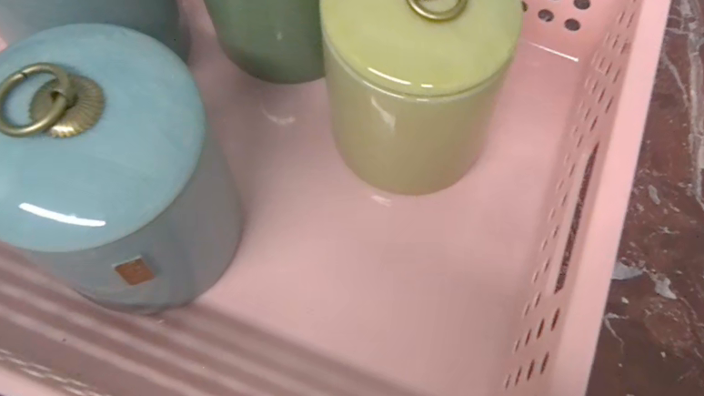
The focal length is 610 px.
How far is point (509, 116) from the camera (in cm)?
32.3
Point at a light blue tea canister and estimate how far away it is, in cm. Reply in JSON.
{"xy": [84, 162], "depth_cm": 19.1}
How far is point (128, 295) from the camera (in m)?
0.234
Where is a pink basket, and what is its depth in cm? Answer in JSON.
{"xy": [363, 385], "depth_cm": 26.4}
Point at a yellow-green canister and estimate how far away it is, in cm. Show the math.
Position in the image: (423, 10)
Edge pixels: (325, 66), (513, 54)
Apparent size = sqrt((513 - 325)**2 + (66 - 54)**2) = 188 px
Physical size ~ 7.2 cm
Distance = focal length * physical size / apparent size = 610 * 7.2 / 188 = 23.4 cm
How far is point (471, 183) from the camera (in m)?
0.306
